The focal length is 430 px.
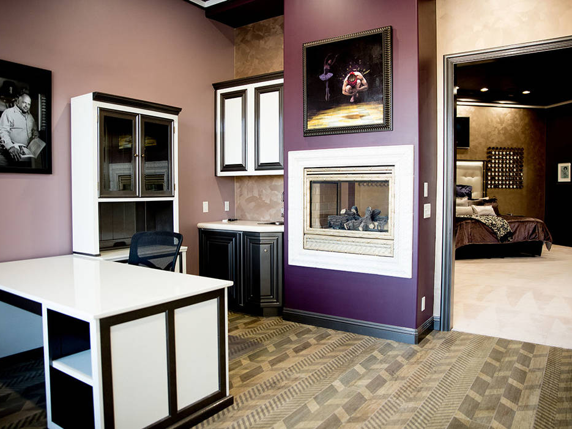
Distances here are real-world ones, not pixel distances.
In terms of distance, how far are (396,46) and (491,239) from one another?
199 inches

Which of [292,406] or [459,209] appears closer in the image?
[292,406]

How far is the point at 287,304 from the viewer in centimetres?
384

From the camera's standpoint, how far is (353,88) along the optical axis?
3375 mm

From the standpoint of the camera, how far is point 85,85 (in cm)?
344

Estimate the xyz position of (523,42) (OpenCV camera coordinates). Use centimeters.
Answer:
(178, -129, 323)

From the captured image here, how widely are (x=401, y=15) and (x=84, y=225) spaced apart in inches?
111

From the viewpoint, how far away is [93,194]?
3136 mm

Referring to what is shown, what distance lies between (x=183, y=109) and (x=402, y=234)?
98.4 inches

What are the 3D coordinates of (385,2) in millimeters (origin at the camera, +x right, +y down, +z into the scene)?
(752, -1600, 3246)

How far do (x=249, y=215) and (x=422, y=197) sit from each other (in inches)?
83.0

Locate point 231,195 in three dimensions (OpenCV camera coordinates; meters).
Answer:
(-0.62, -0.22, 4.89)

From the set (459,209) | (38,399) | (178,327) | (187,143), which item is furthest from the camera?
(459,209)

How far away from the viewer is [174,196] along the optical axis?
3.74 meters

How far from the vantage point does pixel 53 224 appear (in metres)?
3.22

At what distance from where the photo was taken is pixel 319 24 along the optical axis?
11.7 ft

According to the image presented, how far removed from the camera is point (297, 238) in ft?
12.1

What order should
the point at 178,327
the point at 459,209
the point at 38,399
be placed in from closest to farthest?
the point at 178,327 → the point at 38,399 → the point at 459,209

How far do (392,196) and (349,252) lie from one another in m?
0.57

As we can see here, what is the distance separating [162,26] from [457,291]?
4246 millimetres

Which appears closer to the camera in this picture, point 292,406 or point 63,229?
point 292,406

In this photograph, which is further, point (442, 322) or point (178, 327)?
point (442, 322)

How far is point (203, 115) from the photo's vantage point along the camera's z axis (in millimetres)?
4529
